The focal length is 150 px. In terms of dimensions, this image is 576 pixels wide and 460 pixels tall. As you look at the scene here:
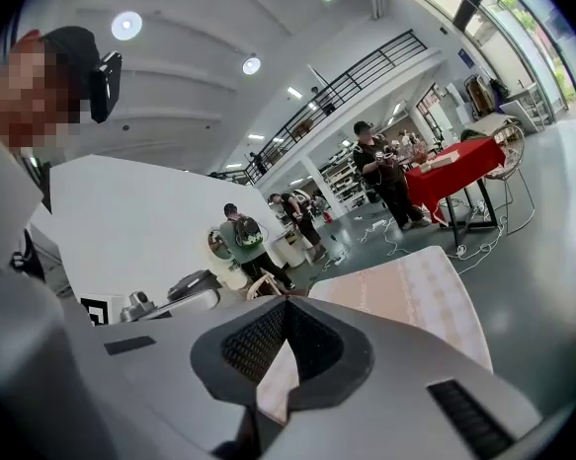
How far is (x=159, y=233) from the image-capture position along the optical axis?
5.829ft

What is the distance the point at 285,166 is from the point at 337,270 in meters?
4.067

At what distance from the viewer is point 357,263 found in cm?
190.6

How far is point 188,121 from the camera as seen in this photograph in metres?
3.844

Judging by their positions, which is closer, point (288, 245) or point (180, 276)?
point (180, 276)

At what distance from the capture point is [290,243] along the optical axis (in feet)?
10.082

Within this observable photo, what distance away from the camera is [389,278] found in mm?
488

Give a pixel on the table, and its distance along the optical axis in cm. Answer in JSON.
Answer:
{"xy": [404, 291], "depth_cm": 39.5}

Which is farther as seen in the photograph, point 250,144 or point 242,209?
point 250,144

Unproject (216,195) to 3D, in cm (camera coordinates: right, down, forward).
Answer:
(-145.6, -68.9, 282.3)

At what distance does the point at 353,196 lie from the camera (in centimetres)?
453.3

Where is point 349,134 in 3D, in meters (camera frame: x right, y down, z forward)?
(2.028, -3.126, 4.170)

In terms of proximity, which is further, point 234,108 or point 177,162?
point 177,162

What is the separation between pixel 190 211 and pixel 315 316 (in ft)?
9.218

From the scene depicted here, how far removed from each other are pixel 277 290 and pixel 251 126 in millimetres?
5783

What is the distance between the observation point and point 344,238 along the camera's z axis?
2.967 meters

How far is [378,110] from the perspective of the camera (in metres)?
3.220

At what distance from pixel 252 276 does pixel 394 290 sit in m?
2.018
